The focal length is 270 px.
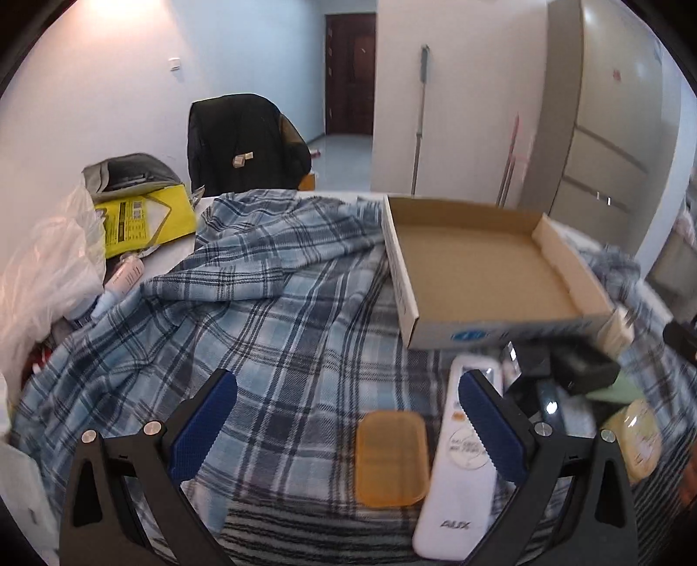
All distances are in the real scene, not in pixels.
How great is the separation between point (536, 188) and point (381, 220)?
4.323ft

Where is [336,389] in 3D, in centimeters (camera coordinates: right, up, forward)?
(-0.8, -6.4, 17.2)

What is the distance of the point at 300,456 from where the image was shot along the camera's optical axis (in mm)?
139

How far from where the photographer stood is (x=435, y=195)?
4.869 feet

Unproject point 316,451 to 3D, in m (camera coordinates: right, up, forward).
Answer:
(-0.019, -0.094, 0.139)

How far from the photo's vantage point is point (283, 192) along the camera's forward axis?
40.5cm

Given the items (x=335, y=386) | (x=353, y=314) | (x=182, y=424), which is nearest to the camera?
(x=182, y=424)

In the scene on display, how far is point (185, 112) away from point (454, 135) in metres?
1.742

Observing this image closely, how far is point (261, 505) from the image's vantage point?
0.110 meters

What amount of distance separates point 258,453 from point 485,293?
0.243 m

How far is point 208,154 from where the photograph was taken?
1052 millimetres

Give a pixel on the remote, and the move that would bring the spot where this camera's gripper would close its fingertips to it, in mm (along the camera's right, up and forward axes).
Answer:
(462,470), offset (66, -67, -12)

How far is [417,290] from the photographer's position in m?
0.245

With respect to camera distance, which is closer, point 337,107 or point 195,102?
point 195,102

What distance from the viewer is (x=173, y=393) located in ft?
0.538

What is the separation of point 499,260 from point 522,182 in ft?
4.731

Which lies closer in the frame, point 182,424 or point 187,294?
point 182,424

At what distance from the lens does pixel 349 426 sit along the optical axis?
15.9cm
